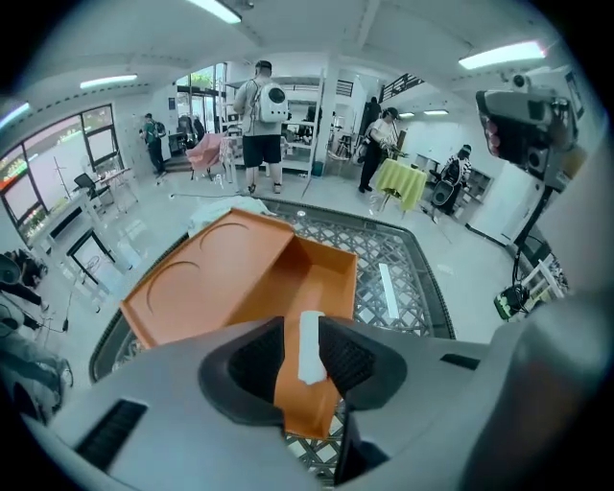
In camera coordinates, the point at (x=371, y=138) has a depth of 189 centimetres.
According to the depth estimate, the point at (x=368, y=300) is 24 centimetres from the camera.
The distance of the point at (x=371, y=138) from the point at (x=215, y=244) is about 270 centimetres.
